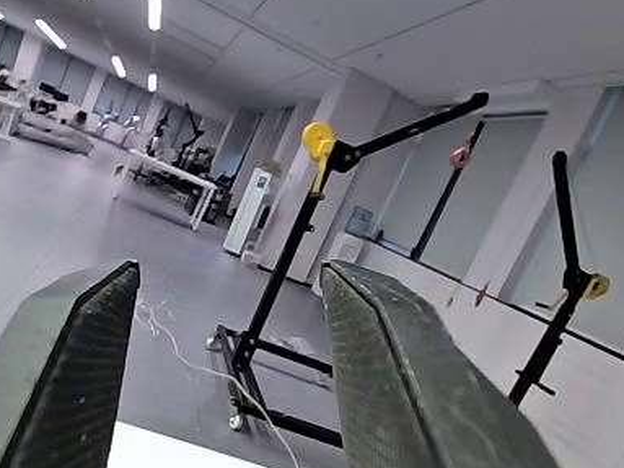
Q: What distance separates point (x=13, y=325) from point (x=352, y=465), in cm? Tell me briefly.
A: Between point (x=13, y=325) and point (x=352, y=465), the distance is 5.7 cm.
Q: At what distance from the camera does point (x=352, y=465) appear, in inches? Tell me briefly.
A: Measured from the camera, point (x=352, y=465) is 3.2 in away.
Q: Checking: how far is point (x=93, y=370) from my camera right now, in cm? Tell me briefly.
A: The distance from the camera to point (x=93, y=370) is 7.2 cm.
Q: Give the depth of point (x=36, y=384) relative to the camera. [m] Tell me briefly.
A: The distance between the lens and point (x=36, y=384) is 0.057 m.
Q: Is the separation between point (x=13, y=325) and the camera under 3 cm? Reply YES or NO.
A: NO
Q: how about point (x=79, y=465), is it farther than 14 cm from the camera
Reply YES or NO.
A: NO
